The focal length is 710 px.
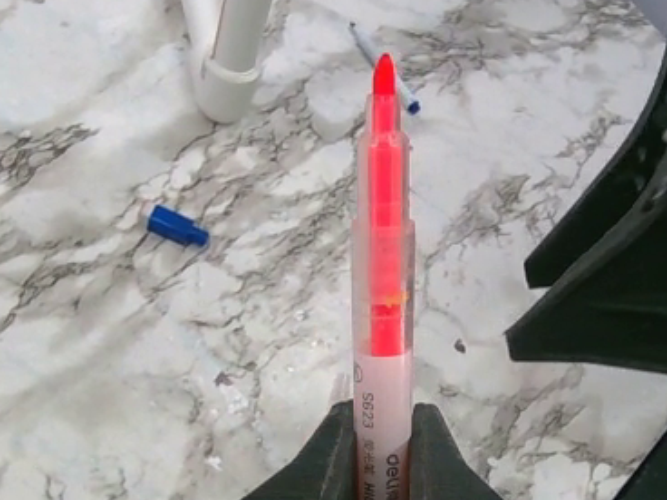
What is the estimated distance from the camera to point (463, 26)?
24.19 inches

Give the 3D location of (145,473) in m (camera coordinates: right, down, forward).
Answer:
(-0.093, 0.111, 0.356)

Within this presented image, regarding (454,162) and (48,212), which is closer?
(48,212)

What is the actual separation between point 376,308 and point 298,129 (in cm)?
39.8

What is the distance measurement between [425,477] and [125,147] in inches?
15.29

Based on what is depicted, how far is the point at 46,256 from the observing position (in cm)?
40.0

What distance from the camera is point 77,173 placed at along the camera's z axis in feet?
1.416

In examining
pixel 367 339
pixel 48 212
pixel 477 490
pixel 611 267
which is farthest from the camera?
pixel 48 212

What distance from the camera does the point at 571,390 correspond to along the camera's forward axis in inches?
18.13

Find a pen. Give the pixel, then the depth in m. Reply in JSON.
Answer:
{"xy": [385, 212], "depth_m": 0.110}

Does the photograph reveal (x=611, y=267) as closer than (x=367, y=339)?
No

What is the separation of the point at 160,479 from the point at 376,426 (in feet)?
0.892

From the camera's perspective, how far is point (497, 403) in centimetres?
43.8

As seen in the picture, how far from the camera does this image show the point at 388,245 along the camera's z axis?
0.363 feet

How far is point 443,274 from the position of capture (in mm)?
475

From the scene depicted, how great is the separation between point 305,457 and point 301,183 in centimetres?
37.6

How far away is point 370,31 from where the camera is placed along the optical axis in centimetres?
57.4

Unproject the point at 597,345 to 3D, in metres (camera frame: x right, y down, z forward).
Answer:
(0.092, 0.033, 0.238)
